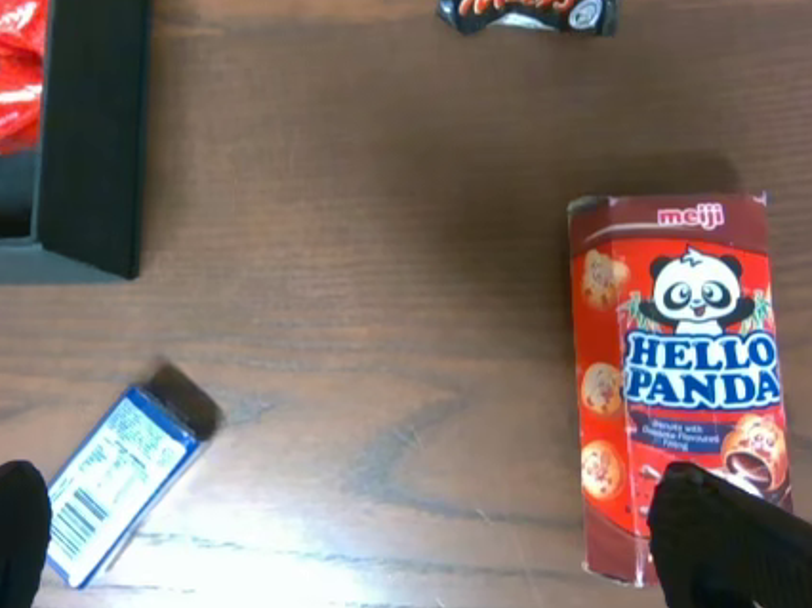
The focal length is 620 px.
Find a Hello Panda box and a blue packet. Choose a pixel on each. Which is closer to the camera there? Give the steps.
Hello Panda box: pixel (677, 385), depth: about 22.3 cm
Blue packet: pixel (124, 479), depth: about 25.2 cm
Compare the depths: 22.3 < 25.2
Closer: Hello Panda box
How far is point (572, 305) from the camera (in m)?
0.25
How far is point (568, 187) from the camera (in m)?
0.28
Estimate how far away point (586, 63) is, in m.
0.29
